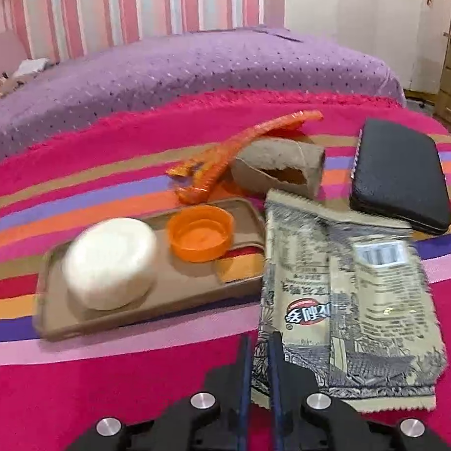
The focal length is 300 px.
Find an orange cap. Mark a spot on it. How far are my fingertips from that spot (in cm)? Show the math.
Where the fingertips would meet: pixel (258, 348), depth ~ 13.1 cm
Orange cap: pixel (200, 232), depth ~ 17.9 cm
Forward = object depth - fingertip depth = 17.9 - 13.1 = 4.8 cm
Right of the fingertips ~ -3.5 cm
Down from the fingertips ~ -5.7 cm
Distance = sqrt(forward**2 + right**2 + down**2) = sqrt(4.8**2 + (-3.5)**2 + (-5.7)**2) = 8.2 cm
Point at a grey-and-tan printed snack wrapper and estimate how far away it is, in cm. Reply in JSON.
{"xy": [352, 300], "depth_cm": 14.6}
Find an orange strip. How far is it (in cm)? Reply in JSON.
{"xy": [217, 167], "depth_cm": 18.8}
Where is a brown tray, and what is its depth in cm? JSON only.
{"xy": [142, 310], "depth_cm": 14.5}
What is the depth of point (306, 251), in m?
0.163
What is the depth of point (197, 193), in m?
0.190
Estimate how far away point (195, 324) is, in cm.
14.5
